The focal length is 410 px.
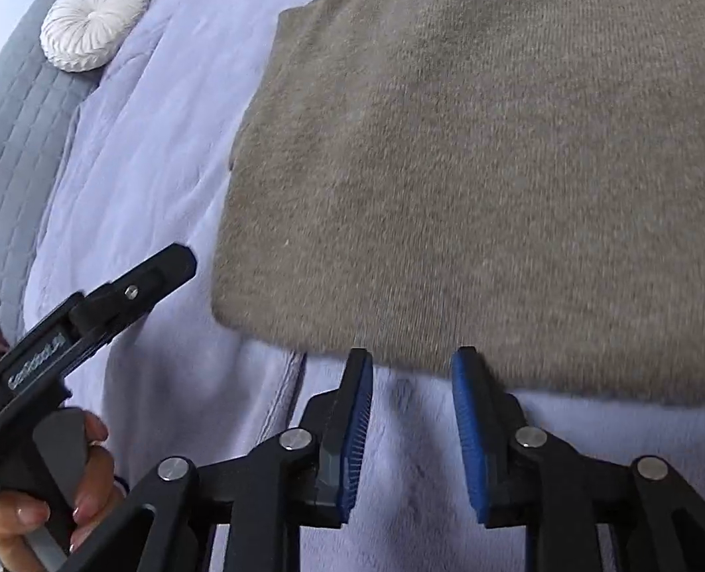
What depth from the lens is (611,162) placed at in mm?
97

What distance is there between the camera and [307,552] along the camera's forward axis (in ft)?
0.464

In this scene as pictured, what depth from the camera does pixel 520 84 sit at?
0.117 m

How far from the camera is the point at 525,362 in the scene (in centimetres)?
10.2

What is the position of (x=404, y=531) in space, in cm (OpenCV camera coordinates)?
(1.5, 8.4, 12.0)

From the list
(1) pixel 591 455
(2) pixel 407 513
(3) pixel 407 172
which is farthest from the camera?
(3) pixel 407 172

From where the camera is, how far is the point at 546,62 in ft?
0.362

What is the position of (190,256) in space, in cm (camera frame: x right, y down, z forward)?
(-7.9, -1.3, 18.6)

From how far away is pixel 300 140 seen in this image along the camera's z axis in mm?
179

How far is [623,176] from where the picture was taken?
94 mm

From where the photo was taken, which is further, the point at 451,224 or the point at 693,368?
the point at 451,224

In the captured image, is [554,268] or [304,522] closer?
[304,522]

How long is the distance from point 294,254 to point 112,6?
1.309 metres

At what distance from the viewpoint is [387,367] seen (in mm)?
135

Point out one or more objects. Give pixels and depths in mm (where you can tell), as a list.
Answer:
- taupe knit sweater [586,124]: 103 mm
- grey quilted headboard [22,85]

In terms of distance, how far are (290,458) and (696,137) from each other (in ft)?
0.433

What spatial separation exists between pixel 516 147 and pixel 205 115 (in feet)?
0.863

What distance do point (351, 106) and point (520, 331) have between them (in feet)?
0.388
